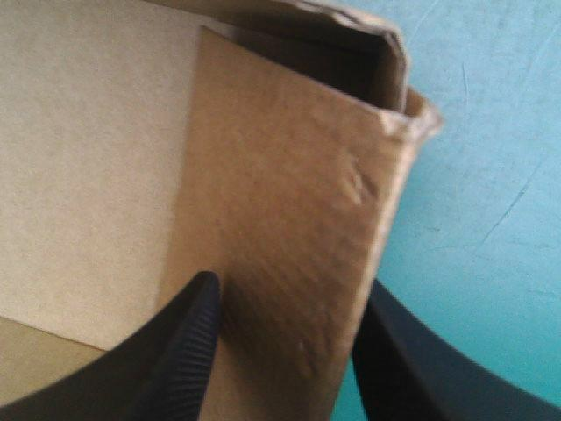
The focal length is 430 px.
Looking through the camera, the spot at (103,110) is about 20 cm away.
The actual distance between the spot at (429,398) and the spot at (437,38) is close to 15 cm.
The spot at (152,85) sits 19 cm from the camera.
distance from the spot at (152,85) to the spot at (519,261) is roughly 18 cm
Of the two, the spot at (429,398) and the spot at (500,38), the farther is the spot at (500,38).
